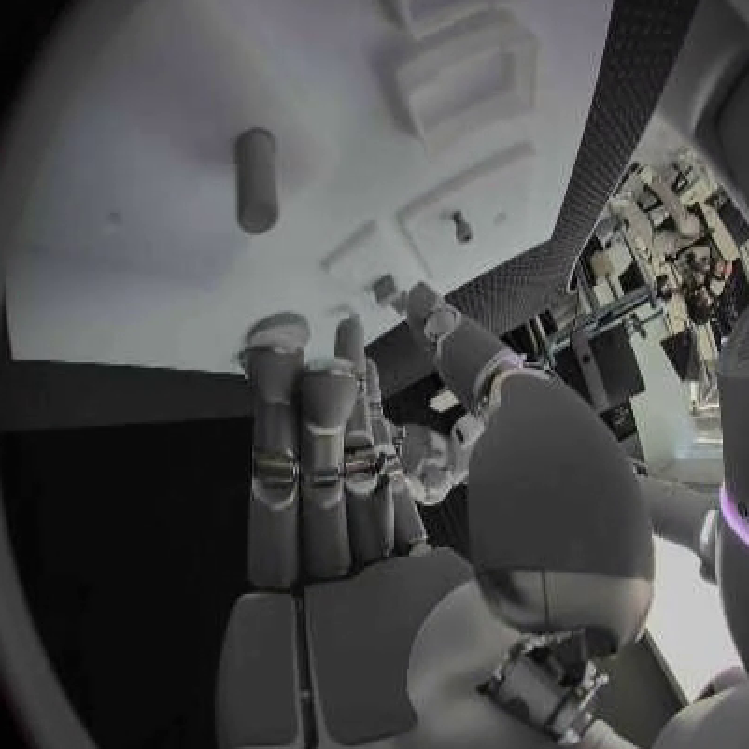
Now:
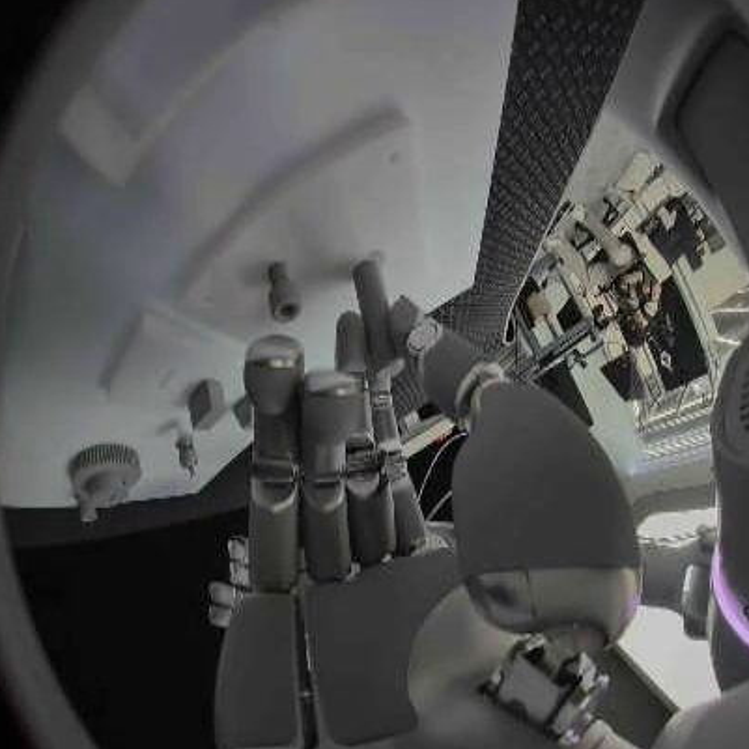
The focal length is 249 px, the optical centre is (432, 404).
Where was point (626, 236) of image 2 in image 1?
[695, 206]
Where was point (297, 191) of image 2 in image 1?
[476, 174]
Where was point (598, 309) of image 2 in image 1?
[662, 278]
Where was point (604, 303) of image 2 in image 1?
[668, 273]
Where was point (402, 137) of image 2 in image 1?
[528, 153]
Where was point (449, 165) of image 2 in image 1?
[548, 165]
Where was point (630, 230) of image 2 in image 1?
[699, 201]
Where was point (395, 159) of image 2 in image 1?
[523, 163]
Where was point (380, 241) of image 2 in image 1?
[504, 204]
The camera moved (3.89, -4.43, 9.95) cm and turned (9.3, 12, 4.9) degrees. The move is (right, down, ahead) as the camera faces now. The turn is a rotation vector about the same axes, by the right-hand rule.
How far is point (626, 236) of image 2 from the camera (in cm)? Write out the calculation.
In image 1: (695, 206)
Lens distortion: too large to triangulate
Estimated depth ≈ 178.9 cm
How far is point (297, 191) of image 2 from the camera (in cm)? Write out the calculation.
In image 1: (476, 174)
Lens distortion: too large to triangulate
Estimated depth ≈ 7.3 cm
